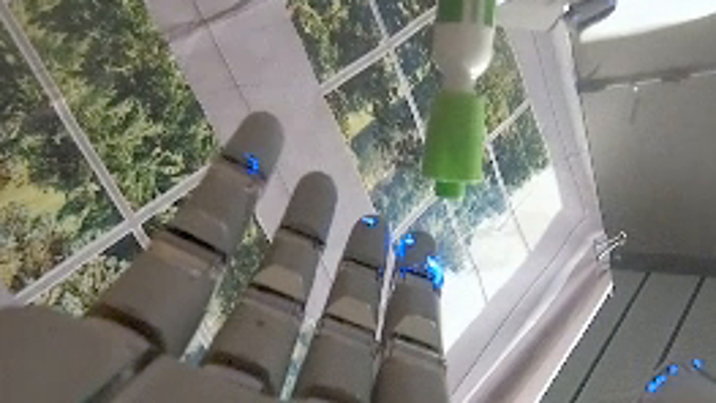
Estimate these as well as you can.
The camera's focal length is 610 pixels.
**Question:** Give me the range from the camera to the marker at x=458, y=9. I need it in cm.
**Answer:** 17.8 cm

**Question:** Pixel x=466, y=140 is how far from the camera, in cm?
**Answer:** 17.6 cm

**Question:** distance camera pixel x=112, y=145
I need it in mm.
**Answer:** 580 mm

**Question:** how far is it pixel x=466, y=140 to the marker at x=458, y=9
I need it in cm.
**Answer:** 3.4 cm

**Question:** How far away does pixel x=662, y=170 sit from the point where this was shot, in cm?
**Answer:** 241.2 cm

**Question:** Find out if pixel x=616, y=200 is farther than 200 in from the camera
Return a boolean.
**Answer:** False

